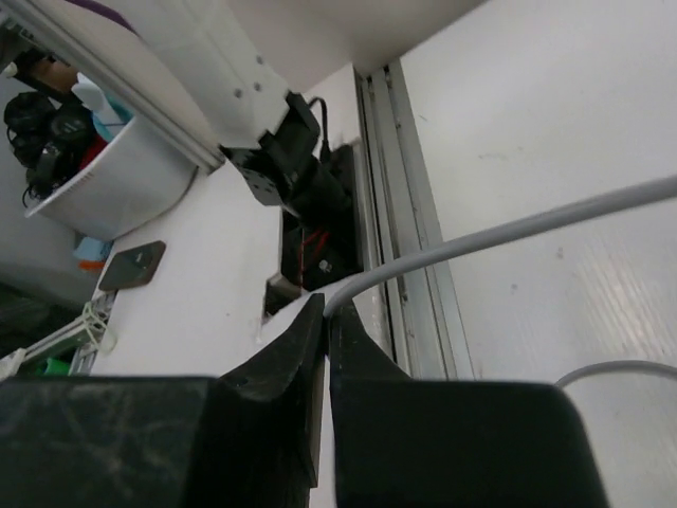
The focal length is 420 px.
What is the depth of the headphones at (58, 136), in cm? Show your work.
Actual span ≈ 15.1 cm
Edges: (13, 152), (94, 125)
Span in the image = √((94 - 13)² + (152 - 125)²) = 85 px
Distance = focal length · actual span / span in the image = 420 · 15.1 / 85 = 74.6 cm
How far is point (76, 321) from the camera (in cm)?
69.0
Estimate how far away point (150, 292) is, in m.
0.649
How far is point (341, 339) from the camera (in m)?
0.099
